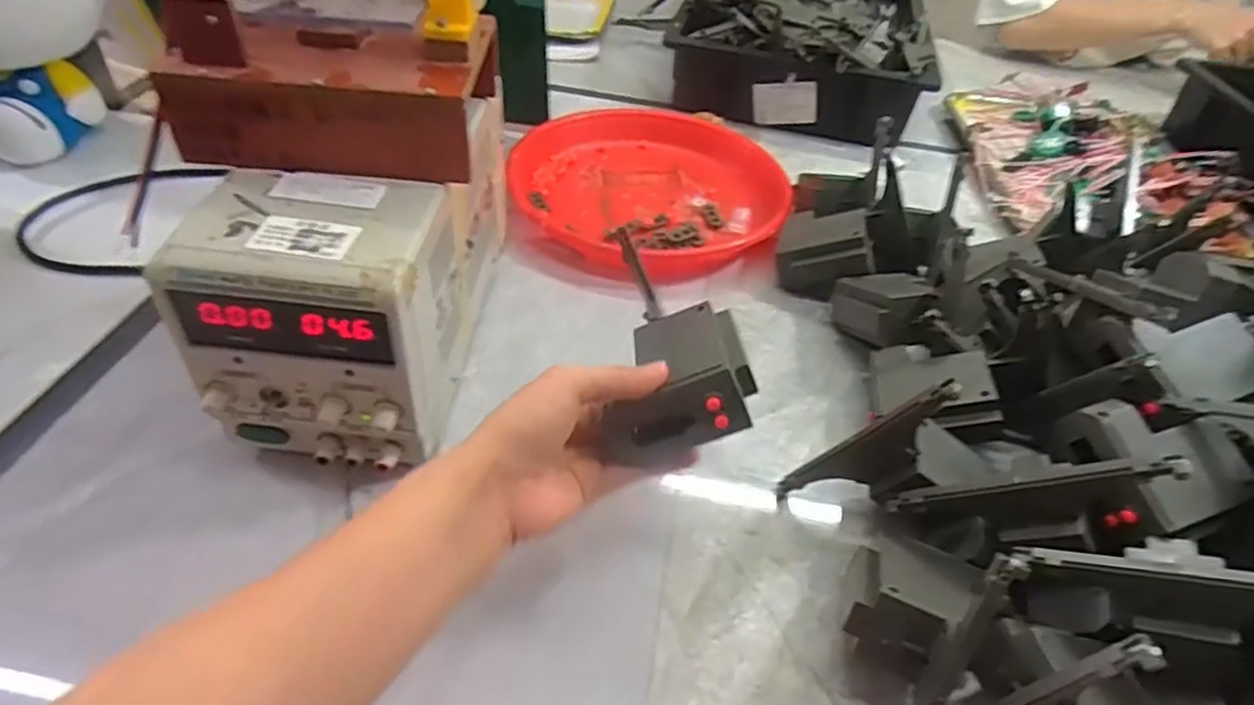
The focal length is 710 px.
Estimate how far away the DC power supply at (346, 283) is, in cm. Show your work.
Edges: (498, 95), (230, 434)
Real size ≈ 29.4 cm
Size in the image = sqrt((498 - 230)^2 + (434 - 95)^2) = 432 px
Distance from the camera = focal length * real size / size in the image = 710 * 29.4 / 432 = 48.3 cm
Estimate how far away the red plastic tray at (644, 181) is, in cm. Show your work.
Edges: (506, 170), (788, 213)
Real size ≈ 28.2 cm
Size in the image = sqrt((788 - 506)^2 + (213 - 170)^2) = 285 px
Distance from the camera = focal length * real size / size in the image = 710 * 28.2 / 285 = 70.3 cm
